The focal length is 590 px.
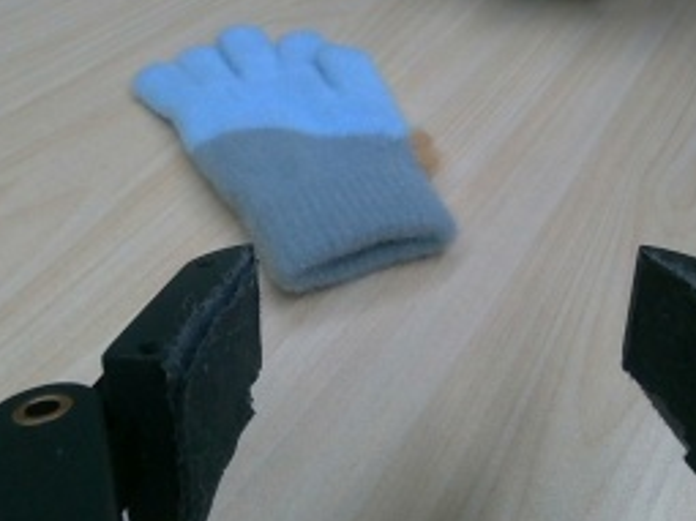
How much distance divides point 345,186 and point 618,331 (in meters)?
0.09

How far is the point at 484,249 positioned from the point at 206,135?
9.8 cm

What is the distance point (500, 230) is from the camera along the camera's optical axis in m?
0.18

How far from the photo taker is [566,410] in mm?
147

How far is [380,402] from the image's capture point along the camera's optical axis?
0.15m

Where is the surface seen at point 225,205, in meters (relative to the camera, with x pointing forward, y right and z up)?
(0.192, -0.039, 0.018)

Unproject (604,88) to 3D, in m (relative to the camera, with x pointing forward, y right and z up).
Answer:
(0.230, 0.104, 0.070)

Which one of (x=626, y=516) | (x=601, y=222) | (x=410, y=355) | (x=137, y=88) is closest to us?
(x=626, y=516)

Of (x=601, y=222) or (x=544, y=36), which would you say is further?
(x=544, y=36)

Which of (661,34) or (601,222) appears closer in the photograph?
(601,222)

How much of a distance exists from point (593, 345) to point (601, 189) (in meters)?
0.06

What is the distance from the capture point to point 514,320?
163mm

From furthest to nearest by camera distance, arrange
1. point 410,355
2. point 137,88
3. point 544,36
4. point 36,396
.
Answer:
point 544,36 > point 137,88 > point 410,355 > point 36,396

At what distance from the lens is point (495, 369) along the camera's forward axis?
0.15 m

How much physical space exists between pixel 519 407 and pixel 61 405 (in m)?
0.11

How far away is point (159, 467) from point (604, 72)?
0.23 m

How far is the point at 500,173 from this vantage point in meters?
0.20

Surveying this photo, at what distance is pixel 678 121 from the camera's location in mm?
217

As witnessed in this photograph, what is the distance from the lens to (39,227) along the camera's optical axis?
187 millimetres

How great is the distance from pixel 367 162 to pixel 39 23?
17.3cm

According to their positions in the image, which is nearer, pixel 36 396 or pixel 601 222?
pixel 36 396

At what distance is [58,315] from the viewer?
0.548 ft

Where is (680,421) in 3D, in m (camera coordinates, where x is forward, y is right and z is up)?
(0.082, 0.048, -0.023)
